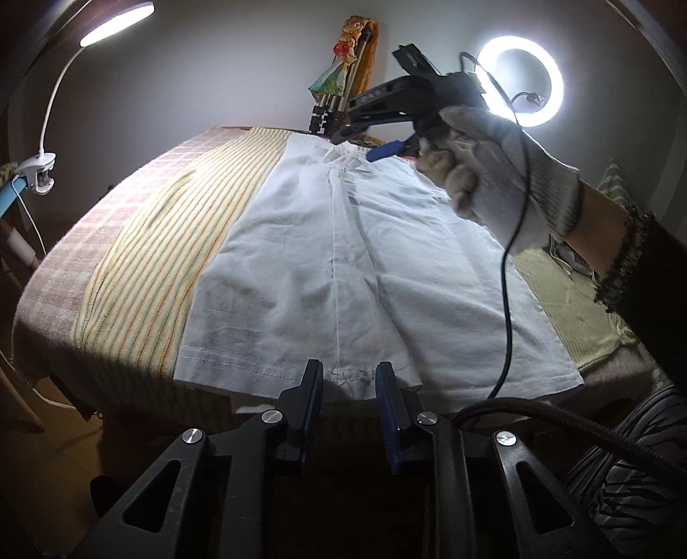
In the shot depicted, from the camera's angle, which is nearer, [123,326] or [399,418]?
[399,418]

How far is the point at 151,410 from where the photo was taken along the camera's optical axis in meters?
0.110

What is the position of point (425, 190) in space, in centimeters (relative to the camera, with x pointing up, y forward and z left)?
(16.2, 37.2, -12.2)

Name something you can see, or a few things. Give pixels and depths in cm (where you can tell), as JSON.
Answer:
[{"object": "white clip lamp", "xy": [115, 23]}, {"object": "bed", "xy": [64, 275]}, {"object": "white T-shirt", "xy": [343, 275], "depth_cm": 18.5}, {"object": "ring light", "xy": [520, 81]}, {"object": "yellow striped sheet", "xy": [171, 240], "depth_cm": 18.3}]

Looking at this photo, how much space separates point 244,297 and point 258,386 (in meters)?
0.056

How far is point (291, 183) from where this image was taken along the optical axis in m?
0.276

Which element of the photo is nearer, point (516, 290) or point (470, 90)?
point (470, 90)

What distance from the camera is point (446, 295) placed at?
204 mm

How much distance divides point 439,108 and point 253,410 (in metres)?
0.263

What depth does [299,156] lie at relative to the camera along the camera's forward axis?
357 millimetres

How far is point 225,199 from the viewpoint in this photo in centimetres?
24.2

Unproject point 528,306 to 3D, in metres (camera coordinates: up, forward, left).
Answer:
(-0.012, 0.234, -0.196)

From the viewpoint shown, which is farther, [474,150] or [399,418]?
[474,150]

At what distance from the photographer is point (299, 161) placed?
33.9cm

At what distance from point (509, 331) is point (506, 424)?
0.088 metres

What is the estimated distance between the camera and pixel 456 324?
0.607 feet

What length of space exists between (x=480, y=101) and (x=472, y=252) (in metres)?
0.165

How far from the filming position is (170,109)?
1.524 ft
